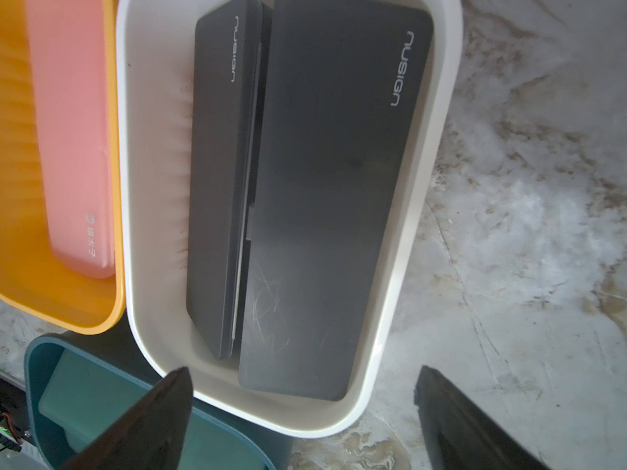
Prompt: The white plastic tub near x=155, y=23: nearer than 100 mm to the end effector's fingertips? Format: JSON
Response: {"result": false}

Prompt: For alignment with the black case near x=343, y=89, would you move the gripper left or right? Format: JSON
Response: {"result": "right"}

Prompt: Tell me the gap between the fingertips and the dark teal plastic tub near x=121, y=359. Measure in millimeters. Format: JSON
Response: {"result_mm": 181}

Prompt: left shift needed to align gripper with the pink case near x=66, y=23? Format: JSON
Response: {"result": true}

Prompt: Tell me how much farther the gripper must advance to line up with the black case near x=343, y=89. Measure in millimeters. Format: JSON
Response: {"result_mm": 69}

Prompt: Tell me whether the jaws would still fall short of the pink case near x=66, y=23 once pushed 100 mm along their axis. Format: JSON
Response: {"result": true}

